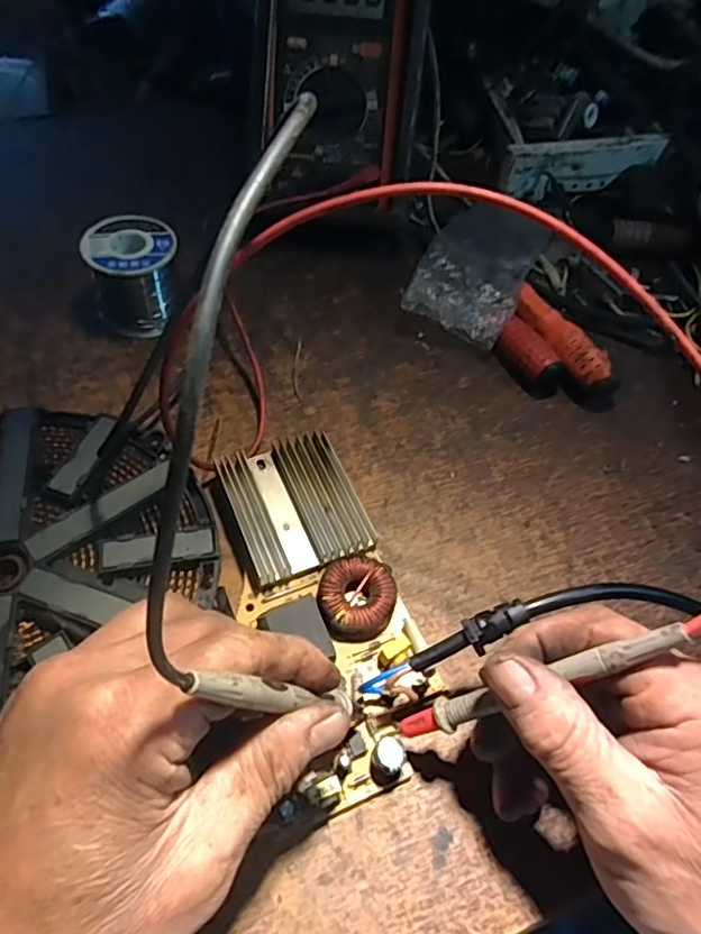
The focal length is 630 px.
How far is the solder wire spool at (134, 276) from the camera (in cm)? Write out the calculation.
Opposite edges: (129, 214), (129, 338)
True size ~ 7.3 cm
Apparent size = 338 - 214 = 124 px
Distance from the camera = focal length * true size / apparent size = 630 * 7.3 / 124 = 37.1 cm
